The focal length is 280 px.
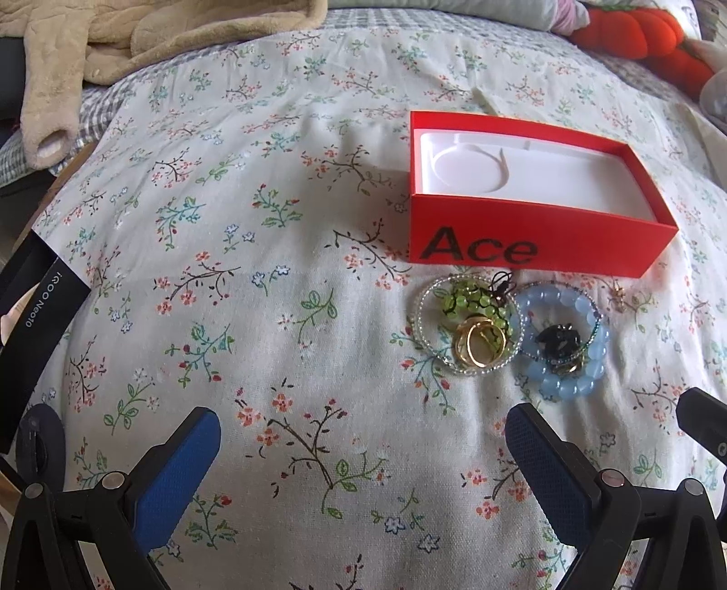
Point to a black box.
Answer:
[32,318]

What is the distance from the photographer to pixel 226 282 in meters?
0.20

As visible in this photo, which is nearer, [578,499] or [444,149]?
[578,499]

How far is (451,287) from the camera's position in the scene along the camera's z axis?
0.20 meters

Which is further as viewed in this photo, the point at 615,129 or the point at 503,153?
the point at 615,129

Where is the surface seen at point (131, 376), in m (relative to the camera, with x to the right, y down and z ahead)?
(-0.145, 0.044, 0.168)

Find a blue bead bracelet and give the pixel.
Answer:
[568, 386]

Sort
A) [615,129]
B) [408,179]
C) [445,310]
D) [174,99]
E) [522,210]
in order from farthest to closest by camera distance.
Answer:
[174,99], [615,129], [408,179], [445,310], [522,210]

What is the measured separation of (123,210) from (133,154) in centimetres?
12.7

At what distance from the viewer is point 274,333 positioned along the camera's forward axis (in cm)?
18.5

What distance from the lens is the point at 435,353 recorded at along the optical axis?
6.99 inches

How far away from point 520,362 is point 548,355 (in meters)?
0.02

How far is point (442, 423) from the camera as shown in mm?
158

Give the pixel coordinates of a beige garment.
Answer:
(114, 46)

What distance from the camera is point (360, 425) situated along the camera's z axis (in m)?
0.16

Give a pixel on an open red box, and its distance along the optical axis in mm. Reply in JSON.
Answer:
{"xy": [536, 248], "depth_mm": 181}

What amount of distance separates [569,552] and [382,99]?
1.447 ft

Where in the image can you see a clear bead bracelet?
(423, 318)

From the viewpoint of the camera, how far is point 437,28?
0.37 m

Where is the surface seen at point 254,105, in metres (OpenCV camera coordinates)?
(-0.135, -0.246, 0.342)

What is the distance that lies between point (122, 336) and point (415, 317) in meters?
0.19

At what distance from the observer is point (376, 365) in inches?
6.92
